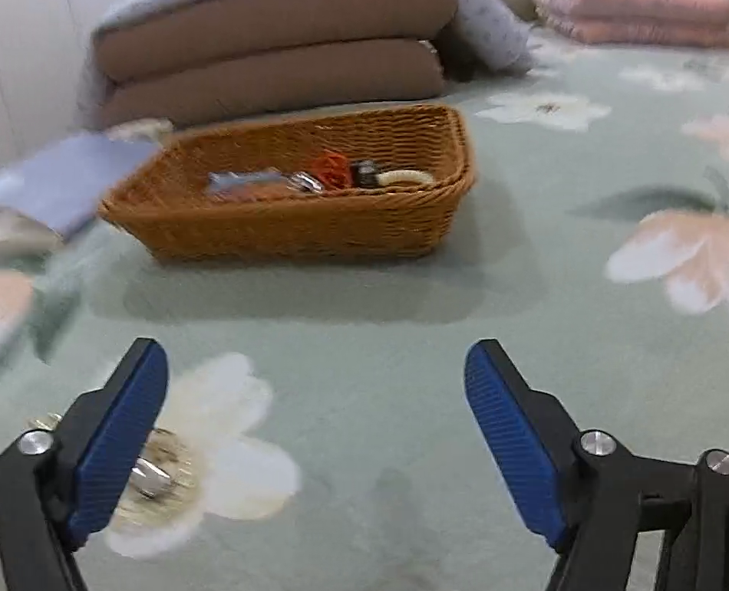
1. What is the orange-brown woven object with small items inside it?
A wicker basket
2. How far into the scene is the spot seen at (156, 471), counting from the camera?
~19.7 centimeters
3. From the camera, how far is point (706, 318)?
~24.1 centimeters
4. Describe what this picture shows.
A gripper with two blue-padded fingers faces a wicker basket of small items on a flower-patterned cloth, with folded brown and pink bedding behind it.
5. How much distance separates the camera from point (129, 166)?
~54.2 centimeters
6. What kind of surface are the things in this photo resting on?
They are on a pale green fabric printed with large white and peach flowers.
